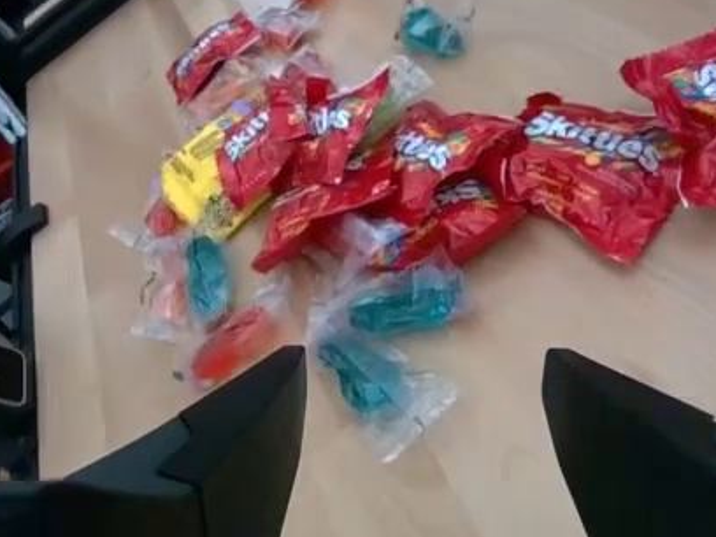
Seen from the camera, the surface at column 362, row 0 lies at a depth of 15.4 inches.
Seen from the camera, the surface at column 250, row 195 lies further off than the surface at column 478, row 309 by about 3.2 inches.
Measured from the camera, the surface at column 337, row 239 is 9.9 inches away.
Between the surface at column 307, row 532 and the surface at column 14, row 0, the one lying at greater depth is the surface at column 14, row 0.
The range from the camera to the surface at column 379, row 518 is 8.1 inches.
In the real scene, the surface at column 379, row 518 and the surface at column 14, row 0 are separated by 107.6 inches, point to point.
